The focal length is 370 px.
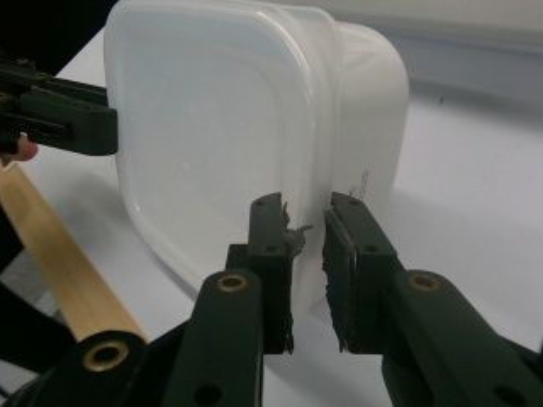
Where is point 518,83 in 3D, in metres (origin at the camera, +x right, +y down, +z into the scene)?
(0.126, -0.061, 0.186)

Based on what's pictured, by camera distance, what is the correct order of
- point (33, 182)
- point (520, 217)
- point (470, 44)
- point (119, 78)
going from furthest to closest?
point (33, 182) → point (470, 44) → point (119, 78) → point (520, 217)

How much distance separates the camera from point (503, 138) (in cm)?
17.7

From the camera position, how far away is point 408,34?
0.751 feet

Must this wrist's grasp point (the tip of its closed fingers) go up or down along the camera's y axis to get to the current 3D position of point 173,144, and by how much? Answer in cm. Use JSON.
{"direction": "up", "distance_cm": 3.4}

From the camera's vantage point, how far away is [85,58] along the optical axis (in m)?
0.429

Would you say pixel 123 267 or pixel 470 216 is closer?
pixel 470 216

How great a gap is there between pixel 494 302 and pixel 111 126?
19.5 centimetres

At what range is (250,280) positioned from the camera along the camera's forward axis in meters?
0.070

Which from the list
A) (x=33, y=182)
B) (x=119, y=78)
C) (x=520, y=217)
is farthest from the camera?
(x=33, y=182)

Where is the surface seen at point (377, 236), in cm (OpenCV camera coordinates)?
(2.3, 0.7, 7.9)

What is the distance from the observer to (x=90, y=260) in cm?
25.9

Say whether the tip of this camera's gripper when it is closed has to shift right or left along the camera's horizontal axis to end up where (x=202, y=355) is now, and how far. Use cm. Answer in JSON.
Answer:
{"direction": "left", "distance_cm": 1.9}

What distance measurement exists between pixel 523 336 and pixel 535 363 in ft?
0.330

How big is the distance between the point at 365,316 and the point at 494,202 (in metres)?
0.124

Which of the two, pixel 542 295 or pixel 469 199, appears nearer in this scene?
pixel 542 295

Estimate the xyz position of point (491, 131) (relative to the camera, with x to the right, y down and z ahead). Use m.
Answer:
(0.108, -0.036, 0.180)

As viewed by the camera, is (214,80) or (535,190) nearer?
(214,80)

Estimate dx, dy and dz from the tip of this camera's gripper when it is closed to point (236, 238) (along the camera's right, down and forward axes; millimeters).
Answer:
(-24, 9, 47)

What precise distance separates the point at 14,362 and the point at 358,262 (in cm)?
52.5

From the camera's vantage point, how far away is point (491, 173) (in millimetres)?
171

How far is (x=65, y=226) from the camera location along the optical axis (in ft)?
0.949

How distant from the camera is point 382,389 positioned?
14.9cm

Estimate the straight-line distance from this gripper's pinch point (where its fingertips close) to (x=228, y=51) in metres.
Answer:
0.058

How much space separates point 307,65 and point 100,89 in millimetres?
155

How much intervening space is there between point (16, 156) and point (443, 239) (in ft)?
0.830

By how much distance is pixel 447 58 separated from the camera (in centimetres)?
21.2
